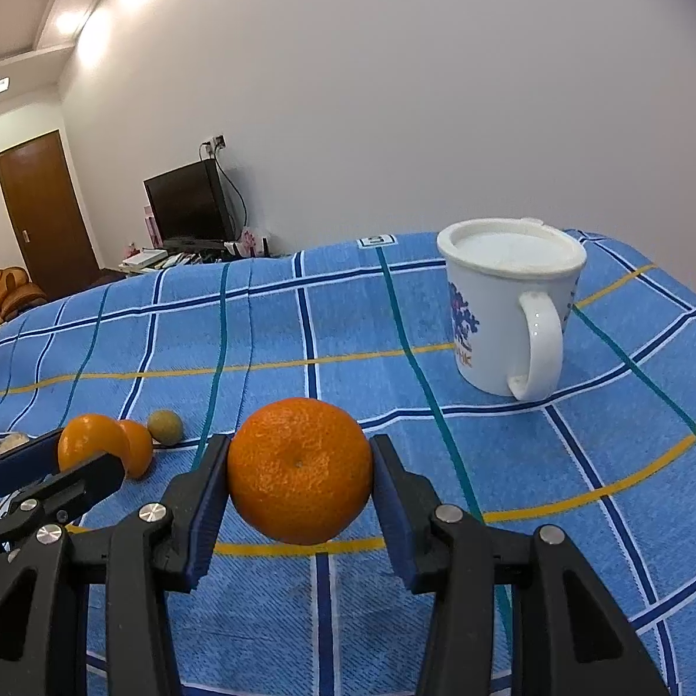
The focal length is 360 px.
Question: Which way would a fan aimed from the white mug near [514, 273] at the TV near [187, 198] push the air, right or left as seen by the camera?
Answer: left

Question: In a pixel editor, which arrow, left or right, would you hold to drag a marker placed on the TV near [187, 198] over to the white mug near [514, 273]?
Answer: right

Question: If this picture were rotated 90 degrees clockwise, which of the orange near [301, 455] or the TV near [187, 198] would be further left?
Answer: the orange

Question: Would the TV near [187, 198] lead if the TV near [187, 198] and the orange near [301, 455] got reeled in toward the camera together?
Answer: no

